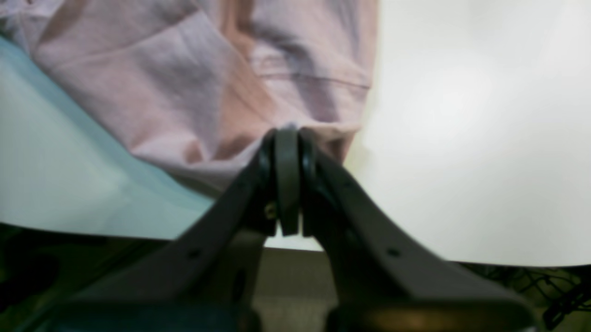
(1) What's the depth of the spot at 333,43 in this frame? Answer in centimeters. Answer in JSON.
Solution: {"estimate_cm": 13.7}
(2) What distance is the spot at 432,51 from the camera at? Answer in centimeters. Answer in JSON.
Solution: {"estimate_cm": 16.8}
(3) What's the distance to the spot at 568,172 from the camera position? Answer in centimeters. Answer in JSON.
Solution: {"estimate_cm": 18.6}
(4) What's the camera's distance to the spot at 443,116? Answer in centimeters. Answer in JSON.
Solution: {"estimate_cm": 17.2}
